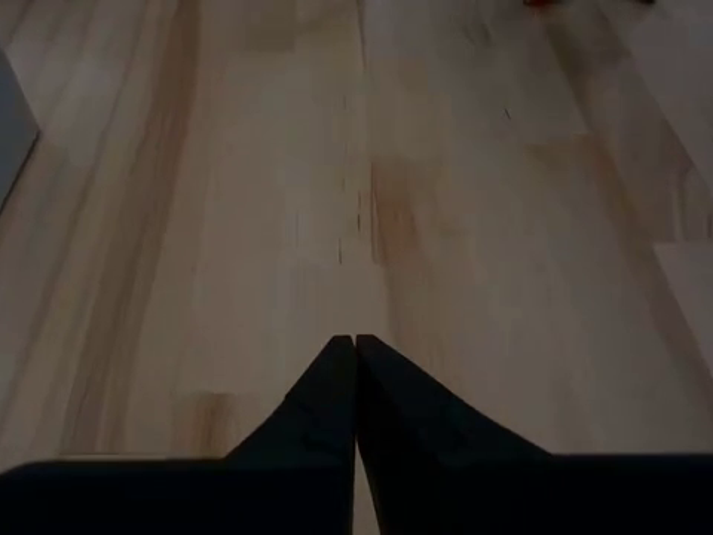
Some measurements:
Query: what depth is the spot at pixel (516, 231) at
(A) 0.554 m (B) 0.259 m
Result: B
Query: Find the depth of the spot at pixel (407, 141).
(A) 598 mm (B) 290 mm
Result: B
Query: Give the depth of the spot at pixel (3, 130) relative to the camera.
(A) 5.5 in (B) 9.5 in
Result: B
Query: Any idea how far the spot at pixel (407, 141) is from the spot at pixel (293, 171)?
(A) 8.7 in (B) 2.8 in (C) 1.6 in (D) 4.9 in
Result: B
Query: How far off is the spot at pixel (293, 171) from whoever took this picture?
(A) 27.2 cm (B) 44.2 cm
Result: A
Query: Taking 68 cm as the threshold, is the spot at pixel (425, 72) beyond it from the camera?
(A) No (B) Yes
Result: A
